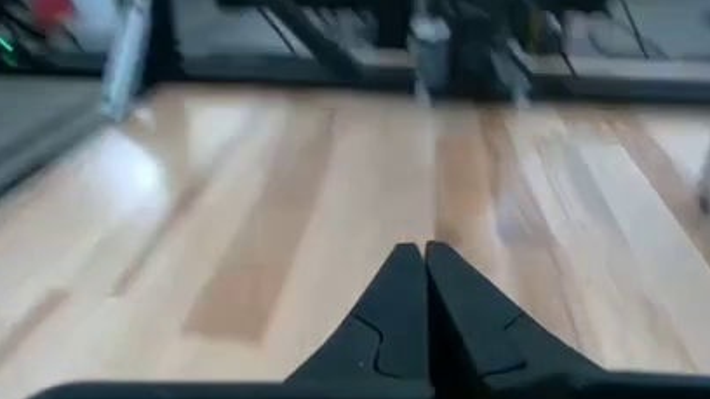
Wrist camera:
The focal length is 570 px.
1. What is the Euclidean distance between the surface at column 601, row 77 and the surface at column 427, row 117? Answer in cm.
23.3 cm.
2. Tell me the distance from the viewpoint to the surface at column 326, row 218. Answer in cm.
40.2 cm.
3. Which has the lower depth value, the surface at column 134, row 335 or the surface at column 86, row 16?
The surface at column 134, row 335.
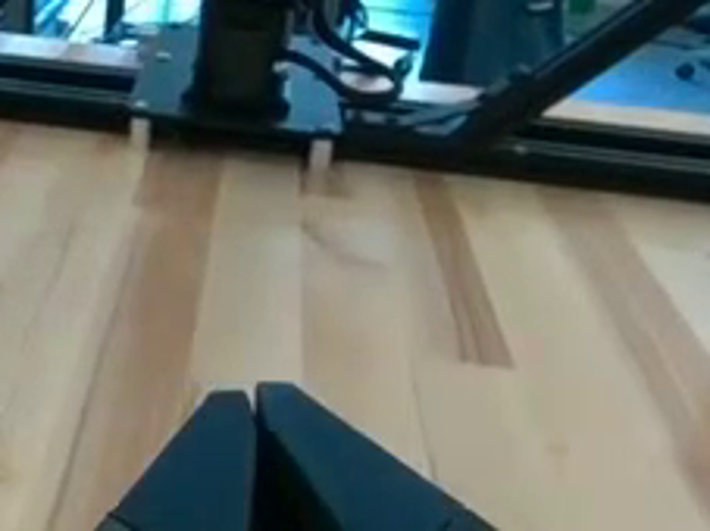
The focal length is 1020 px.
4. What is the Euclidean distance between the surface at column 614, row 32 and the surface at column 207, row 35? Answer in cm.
23.0 cm.
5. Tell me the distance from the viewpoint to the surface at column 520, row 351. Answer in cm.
45.1 cm.
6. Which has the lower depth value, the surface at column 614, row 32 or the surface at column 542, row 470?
The surface at column 542, row 470.
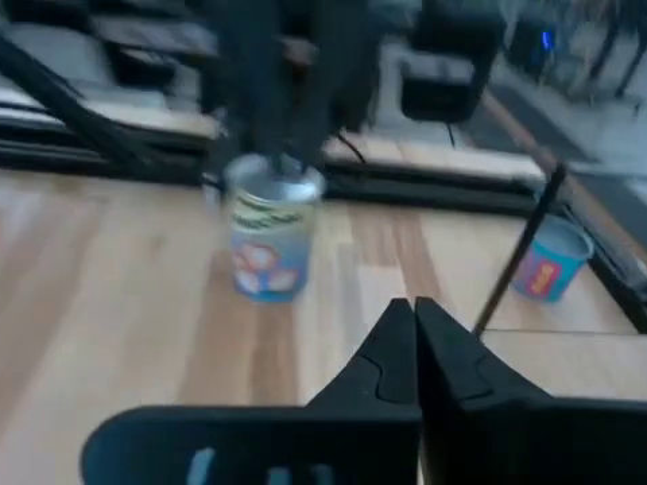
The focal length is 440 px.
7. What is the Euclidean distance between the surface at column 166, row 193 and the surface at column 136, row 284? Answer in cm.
13.1 cm.
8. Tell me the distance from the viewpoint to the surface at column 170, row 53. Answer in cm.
20.9 cm.
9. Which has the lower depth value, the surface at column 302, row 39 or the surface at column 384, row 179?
The surface at column 302, row 39.
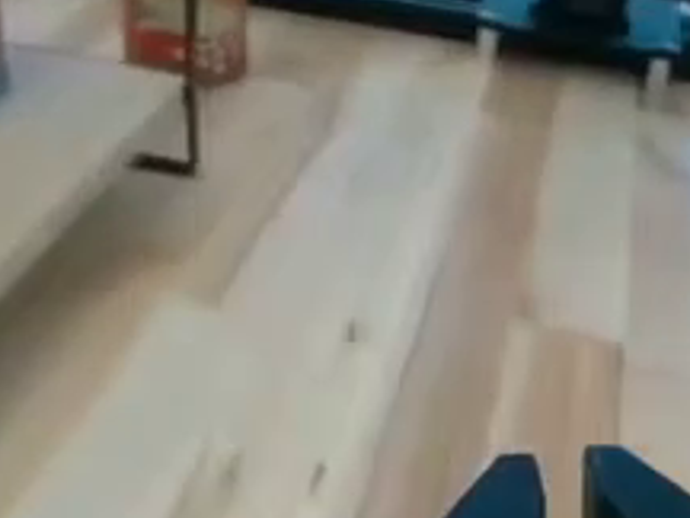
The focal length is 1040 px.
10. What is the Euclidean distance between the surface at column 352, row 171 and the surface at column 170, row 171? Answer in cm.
8.4 cm.
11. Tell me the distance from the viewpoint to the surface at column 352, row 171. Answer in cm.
50.3 cm.
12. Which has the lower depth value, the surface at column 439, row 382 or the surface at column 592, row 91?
The surface at column 439, row 382.
